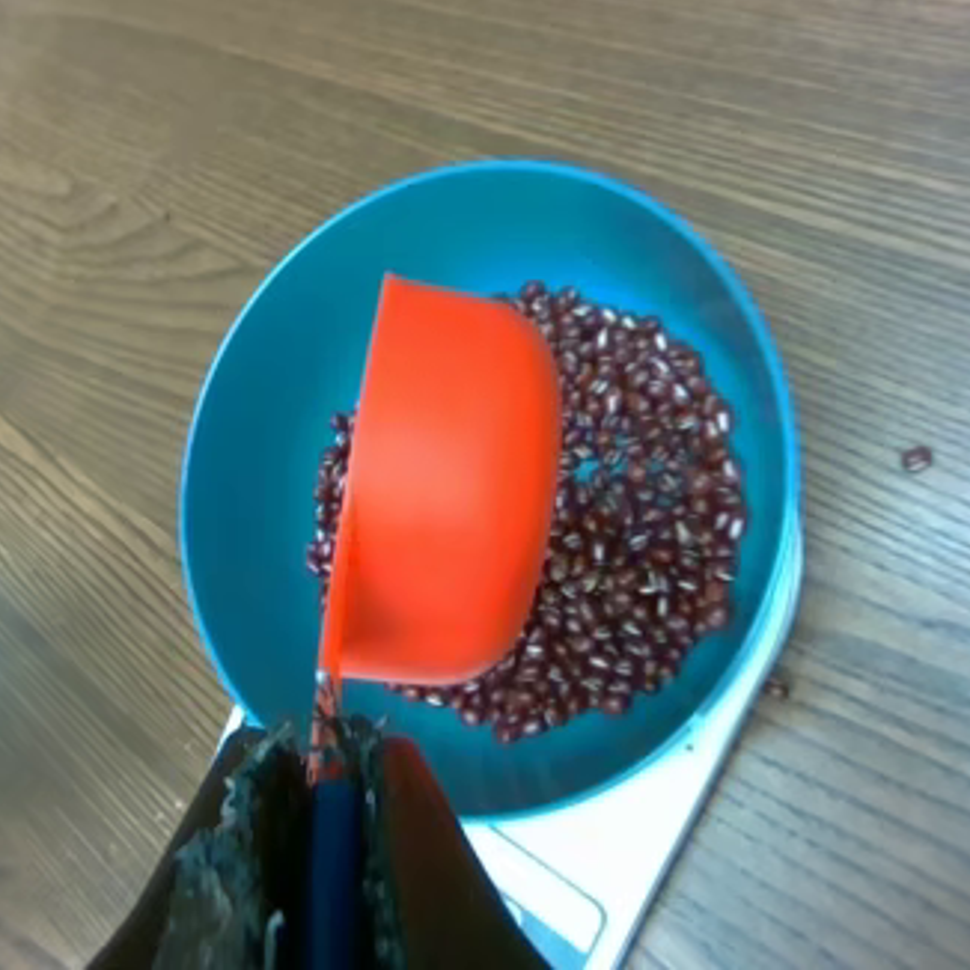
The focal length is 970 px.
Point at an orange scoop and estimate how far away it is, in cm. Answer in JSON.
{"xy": [456, 418], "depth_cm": 13.0}
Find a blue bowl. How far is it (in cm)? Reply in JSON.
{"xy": [474, 227], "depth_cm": 27.8}
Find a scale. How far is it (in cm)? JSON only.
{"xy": [575, 861], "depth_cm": 28.3}
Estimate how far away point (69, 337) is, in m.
0.472
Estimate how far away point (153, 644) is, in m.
0.406
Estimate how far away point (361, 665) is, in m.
0.134
